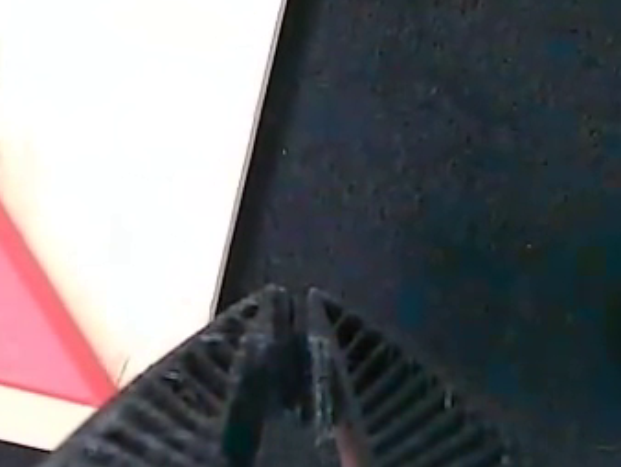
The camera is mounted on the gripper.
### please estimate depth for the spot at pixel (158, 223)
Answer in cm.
16.2

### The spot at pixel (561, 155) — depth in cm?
16.3

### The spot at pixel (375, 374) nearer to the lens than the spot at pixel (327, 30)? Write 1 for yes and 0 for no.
1

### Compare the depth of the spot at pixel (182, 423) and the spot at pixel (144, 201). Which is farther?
spot at pixel (144, 201)

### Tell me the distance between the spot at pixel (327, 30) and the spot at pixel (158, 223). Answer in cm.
5.0

